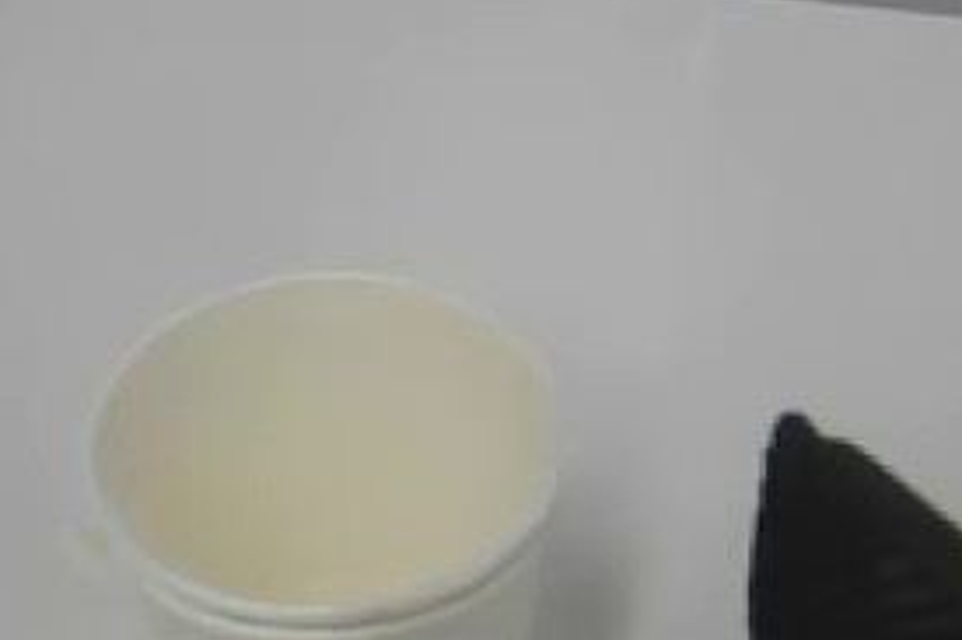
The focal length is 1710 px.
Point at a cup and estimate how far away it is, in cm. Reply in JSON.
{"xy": [320, 445], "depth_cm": 29.9}
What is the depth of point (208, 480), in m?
0.288
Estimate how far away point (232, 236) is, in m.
0.445
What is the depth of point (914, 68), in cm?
48.4
